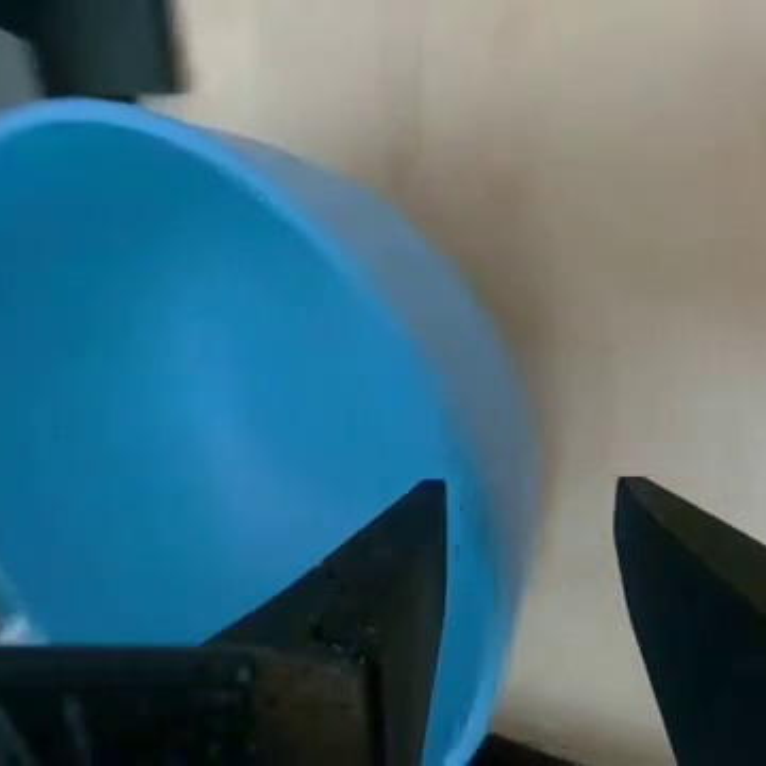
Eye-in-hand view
Determine the left-right offset of the blue bowl seen at (186, 405) from the fingertips.
a. 0.089 metres left
b. 0.089 metres right
-> a. 0.089 metres left
The blue bowl seen at (186, 405): how far in front of the fingers, along the direction the hand points?
a. 0.084 metres
b. 0.134 metres
-> a. 0.084 metres
